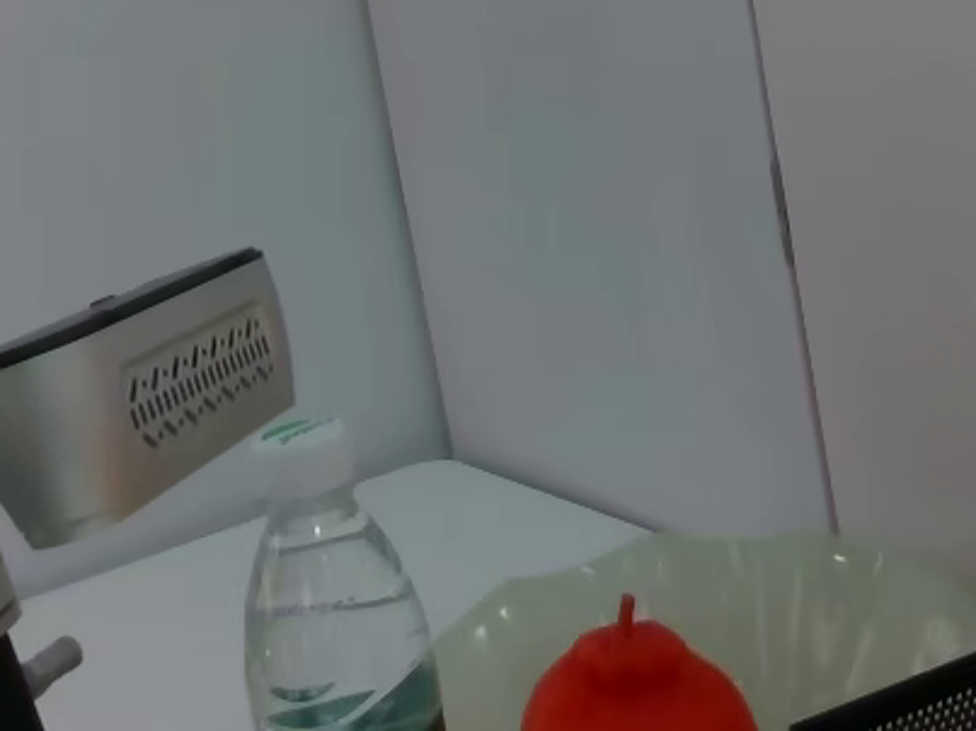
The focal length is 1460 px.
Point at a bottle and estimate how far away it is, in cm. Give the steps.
Position in the image: (342, 669)
Edges: (248, 605), (411, 581)
Apparent size = sqrt((411 - 248)^2 + (605 - 581)^2) = 165 px
Real size ≈ 5.1 cm
Distance = focal length * real size / apparent size = 1460 * 5.1 / 165 = 45.1 cm
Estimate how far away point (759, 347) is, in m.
0.700
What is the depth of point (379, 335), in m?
1.016
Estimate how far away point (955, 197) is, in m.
0.572
